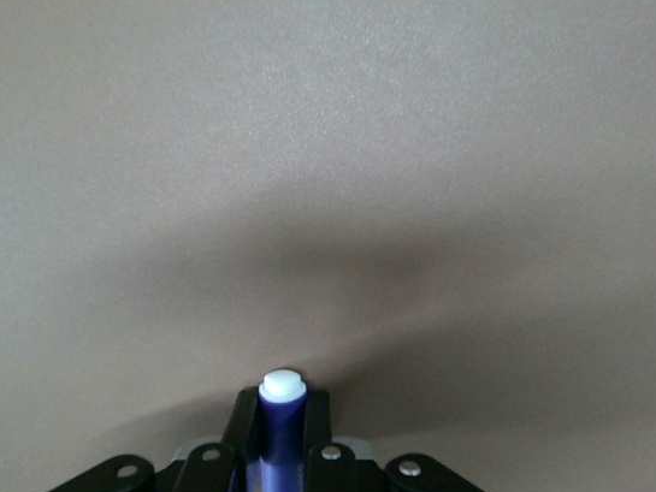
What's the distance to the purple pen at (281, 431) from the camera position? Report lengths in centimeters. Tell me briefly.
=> The distance between the lens and the purple pen at (281, 431) is 14.6 centimeters.
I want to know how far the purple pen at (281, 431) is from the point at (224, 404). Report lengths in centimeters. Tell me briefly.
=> The Euclidean distance from the purple pen at (281, 431) to the point at (224, 404) measures 2.3 centimeters.
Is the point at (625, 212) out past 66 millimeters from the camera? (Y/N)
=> Y.
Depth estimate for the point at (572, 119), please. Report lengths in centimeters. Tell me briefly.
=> The range from the camera to the point at (572, 119) is 13.9 centimeters.
